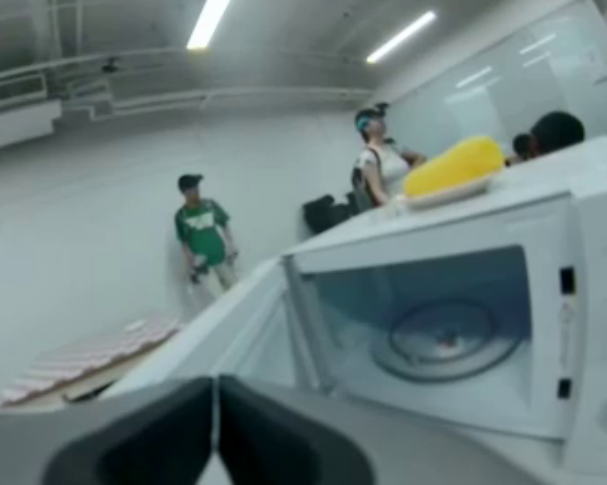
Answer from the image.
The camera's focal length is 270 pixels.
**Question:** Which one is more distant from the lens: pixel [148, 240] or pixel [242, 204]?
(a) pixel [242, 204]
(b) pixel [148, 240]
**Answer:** a

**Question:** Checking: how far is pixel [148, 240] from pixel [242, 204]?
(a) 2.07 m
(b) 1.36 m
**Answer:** b

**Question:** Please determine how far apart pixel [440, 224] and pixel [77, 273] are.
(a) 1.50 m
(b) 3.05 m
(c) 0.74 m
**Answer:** b

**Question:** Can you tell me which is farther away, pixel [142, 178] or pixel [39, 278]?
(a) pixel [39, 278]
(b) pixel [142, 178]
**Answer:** b

